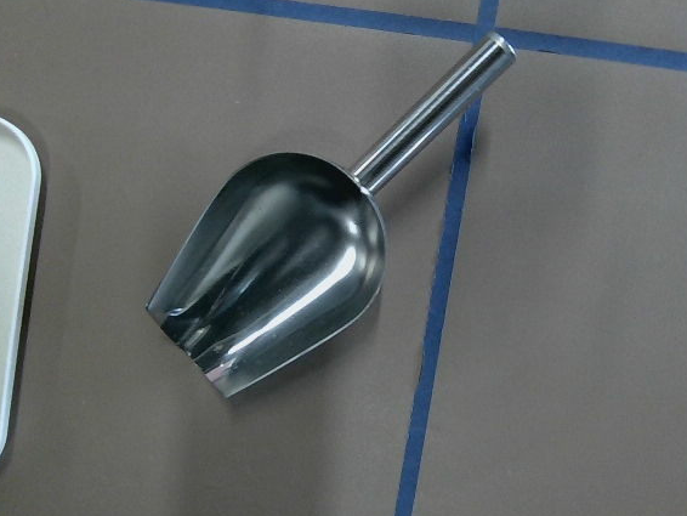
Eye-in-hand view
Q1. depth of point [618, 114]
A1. 29.2 cm

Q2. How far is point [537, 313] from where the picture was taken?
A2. 30.1 cm

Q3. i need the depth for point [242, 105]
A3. 30.3 cm

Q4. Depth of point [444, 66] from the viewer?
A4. 29.5 cm

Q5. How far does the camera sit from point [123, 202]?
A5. 31.0 cm

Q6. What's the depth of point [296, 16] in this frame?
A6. 29.9 cm

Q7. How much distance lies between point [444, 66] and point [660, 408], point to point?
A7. 21.8 cm

